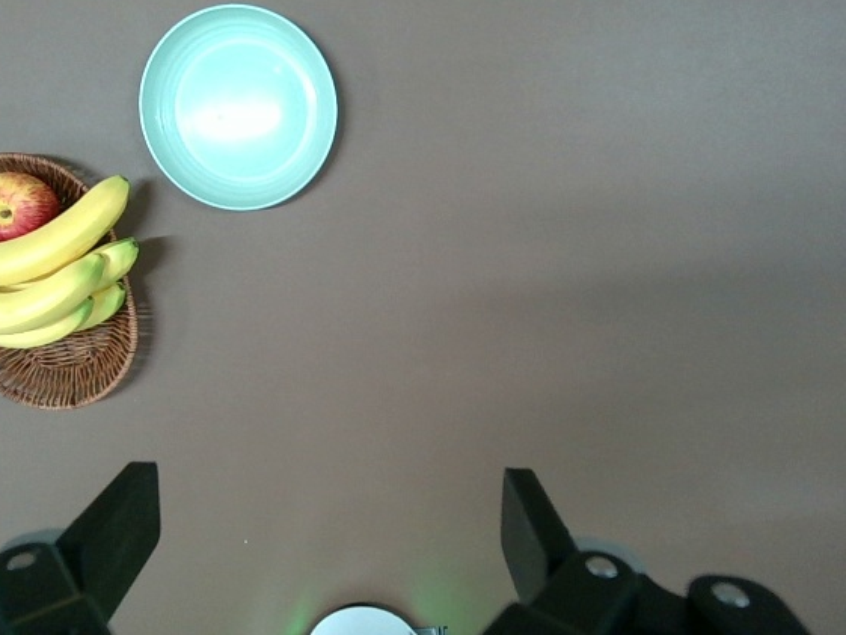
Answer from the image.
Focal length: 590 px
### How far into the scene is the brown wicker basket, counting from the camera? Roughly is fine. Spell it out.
Sixty-six centimetres.

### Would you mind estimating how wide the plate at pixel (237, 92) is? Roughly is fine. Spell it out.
Twenty centimetres.

